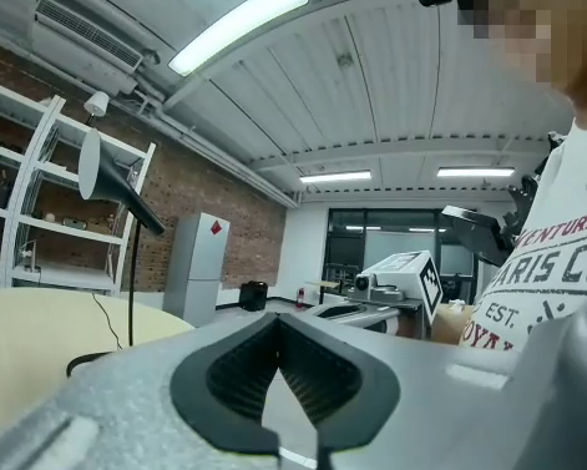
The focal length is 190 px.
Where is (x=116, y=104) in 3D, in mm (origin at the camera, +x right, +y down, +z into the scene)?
(-1907, -1420, 1244)

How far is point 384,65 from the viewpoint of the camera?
1.188m

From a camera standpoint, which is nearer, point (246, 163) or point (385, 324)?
point (385, 324)

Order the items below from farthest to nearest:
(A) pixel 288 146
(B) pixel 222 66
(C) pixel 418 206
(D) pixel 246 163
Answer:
(C) pixel 418 206
(D) pixel 246 163
(A) pixel 288 146
(B) pixel 222 66

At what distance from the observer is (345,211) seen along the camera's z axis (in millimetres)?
4470

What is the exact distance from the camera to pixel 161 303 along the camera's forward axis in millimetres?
2109

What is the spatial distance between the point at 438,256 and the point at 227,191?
4.368 metres

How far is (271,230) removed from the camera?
429.2 cm

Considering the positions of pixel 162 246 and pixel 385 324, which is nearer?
pixel 385 324

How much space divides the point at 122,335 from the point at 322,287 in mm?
3544

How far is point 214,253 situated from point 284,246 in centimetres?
267.7

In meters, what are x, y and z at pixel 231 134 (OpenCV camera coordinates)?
(-0.908, -1.504, 2.465)

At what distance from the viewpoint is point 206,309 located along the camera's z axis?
2.134m

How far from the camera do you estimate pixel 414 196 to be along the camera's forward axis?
351.1 centimetres

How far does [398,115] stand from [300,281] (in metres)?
3.778

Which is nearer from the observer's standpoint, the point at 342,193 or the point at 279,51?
the point at 279,51

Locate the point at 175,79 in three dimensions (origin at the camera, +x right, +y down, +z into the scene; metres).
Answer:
(-1.253, -1.691, 1.409)

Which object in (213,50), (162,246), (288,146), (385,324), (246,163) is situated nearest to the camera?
(385,324)

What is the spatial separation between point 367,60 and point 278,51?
2.490ft

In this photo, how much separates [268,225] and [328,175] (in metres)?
1.920

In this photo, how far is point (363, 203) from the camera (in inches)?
166.31

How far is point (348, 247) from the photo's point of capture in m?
4.320

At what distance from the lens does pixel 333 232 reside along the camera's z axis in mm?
4517
